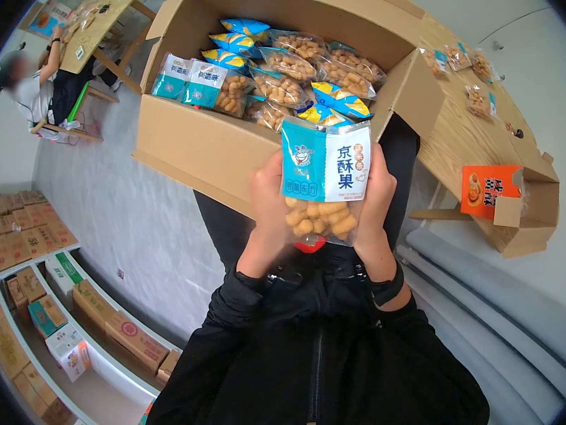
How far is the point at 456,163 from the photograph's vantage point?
17.52 inches

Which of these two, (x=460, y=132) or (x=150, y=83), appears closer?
(x=150, y=83)

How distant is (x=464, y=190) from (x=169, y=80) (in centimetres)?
75.2

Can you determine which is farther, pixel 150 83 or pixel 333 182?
pixel 150 83

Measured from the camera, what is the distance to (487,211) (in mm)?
356

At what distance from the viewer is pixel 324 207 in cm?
19.5

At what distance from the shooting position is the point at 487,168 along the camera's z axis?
34.5cm

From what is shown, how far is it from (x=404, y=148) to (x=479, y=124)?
42.0 cm

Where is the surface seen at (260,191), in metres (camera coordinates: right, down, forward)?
(-0.022, -0.020, 0.209)

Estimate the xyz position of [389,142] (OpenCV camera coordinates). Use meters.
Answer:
(0.164, -0.110, 0.297)

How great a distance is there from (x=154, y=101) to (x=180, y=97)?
50 millimetres

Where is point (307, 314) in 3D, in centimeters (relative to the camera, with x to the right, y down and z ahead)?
(3.6, 15.7, 30.6)

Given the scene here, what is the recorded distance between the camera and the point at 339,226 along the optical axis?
208 millimetres

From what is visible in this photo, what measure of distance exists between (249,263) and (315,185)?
0.423 ft

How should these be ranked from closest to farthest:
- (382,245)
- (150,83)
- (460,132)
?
1. (382,245)
2. (150,83)
3. (460,132)

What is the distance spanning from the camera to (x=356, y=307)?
29.9cm

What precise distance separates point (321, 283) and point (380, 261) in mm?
123

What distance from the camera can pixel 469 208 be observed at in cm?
43.0

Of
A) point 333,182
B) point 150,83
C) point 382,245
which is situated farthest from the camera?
point 150,83

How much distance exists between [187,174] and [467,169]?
67.1 centimetres

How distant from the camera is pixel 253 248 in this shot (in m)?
0.248

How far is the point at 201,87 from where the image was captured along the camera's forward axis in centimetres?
32.3

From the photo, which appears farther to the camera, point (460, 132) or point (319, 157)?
point (460, 132)
